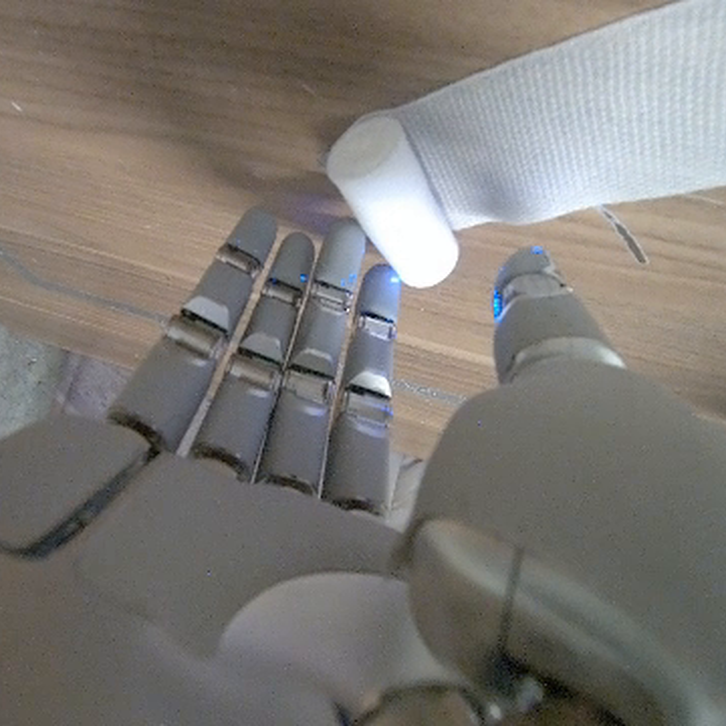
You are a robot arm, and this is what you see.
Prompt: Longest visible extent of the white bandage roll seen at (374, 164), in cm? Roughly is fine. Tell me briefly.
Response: The physical length of the white bandage roll seen at (374, 164) comes to roughly 5 cm.

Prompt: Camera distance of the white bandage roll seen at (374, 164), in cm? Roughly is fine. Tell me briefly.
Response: The camera sees the white bandage roll seen at (374, 164) at a depth of 12 cm.

